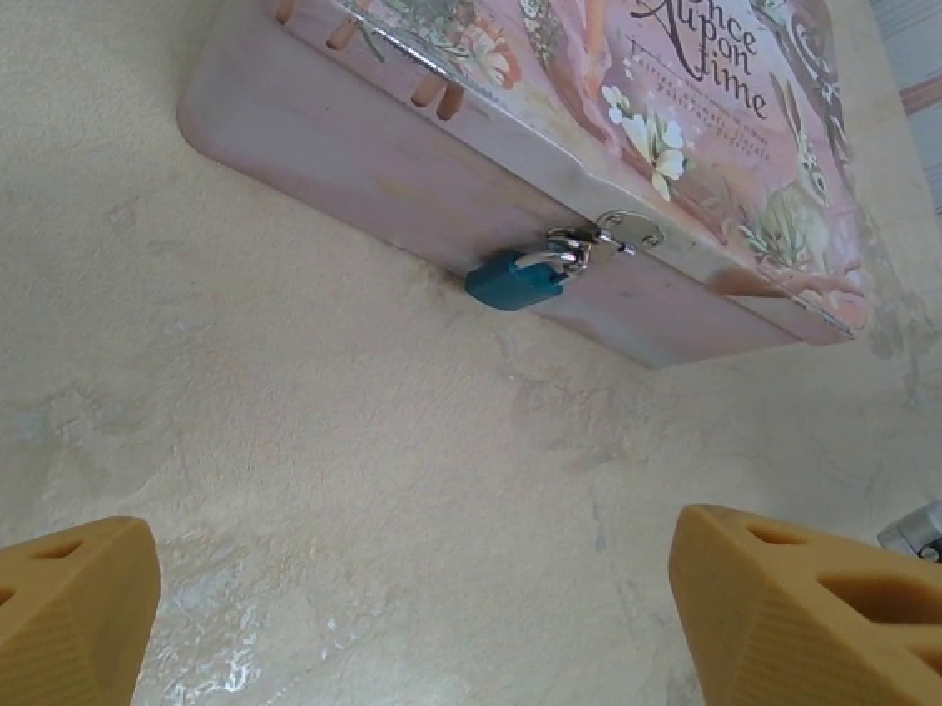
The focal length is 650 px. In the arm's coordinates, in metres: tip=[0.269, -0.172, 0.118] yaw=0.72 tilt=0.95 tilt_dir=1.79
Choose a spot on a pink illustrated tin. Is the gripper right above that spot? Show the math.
Pink illustrated tin: at (543, 75)
Spot straight below the gripper: (191, 531)
Gap right in the picture ≈ 0.052 m
Gap up in the picture ≈ 0.114 m
Picture right, in the arm's axes = (cos(yaw), sin(yaw)) = (cos(0.72), sin(0.72)) = (0.752, 0.659)
Picture up, in the arm's axes = (-sin(yaw), cos(yaw)) = (-0.659, 0.752)
Move = gap right × picture right + gap up × picture up = 0.052 × (0.752, 0.659) + 0.114 × (-0.659, 0.752) = (-0.036, 0.120) m
New position = tip + move = (0.269, -0.172) + (-0.036, 0.120) = (0.233, -0.052) m
Length of the move = √((-0.036)² + 0.120²) = 0.125 m
Lined up (within 0.02 m)? 0.125 ≥ 0.02, so no
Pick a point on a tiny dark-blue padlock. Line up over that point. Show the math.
Tiny dark-blue padlock: at (518, 282)
Spot straight below the gripper: (191, 531)
Gap right in the picture ≈ 0.089 m
Gap up in the picture ≈ 0.080 m
Picture right, in the arm's axes = (cos(yaw), sin(yaw)) = (cos(0.72), sin(0.72)) = (0.752, 0.659)
Picture up, in the arm's axes = (-sin(yaw), cos(yaw)) = (-0.659, 0.752)
Move = gap right × picture right + gap up × picture up = 0.089 × (0.752, 0.659) + 0.080 × (-0.659, 0.752) = (0.014, 0.119) m
New position = tip + move = (0.269, -0.172) + (0.014, 0.119) = (0.283, -0.053) m
Length of the move = √(0.014² + 0.119²) = 0.120 m
Lined up already (within 0.02 m)? 0.120 ≥ 0.02, so no
